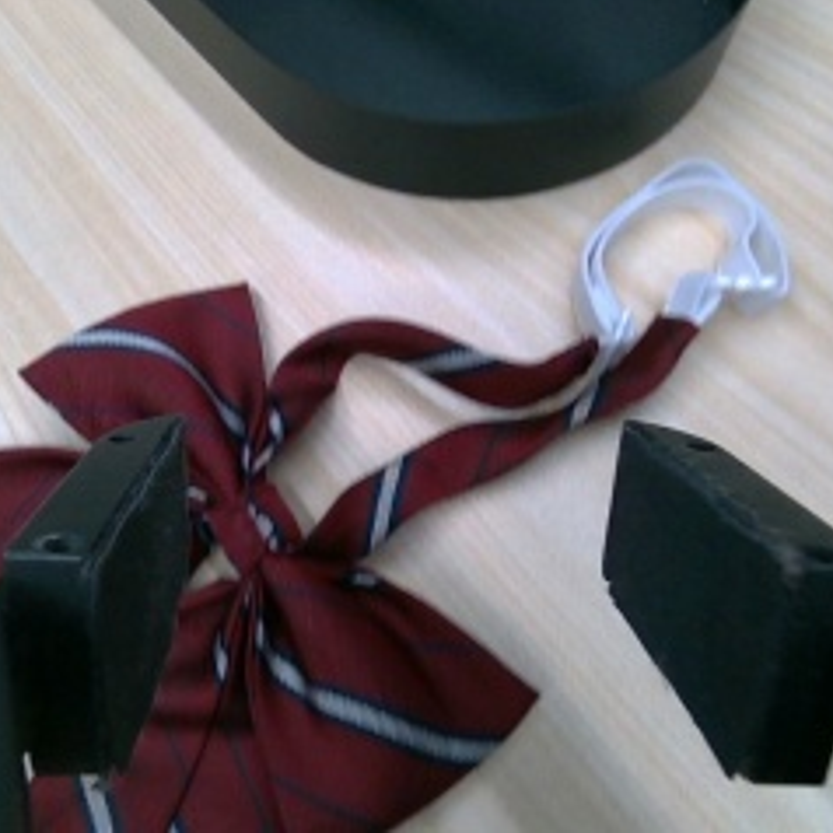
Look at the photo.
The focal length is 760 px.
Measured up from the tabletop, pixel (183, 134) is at 0 inches.
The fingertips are 3 inches off the tabletop.
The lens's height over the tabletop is 7 inches.
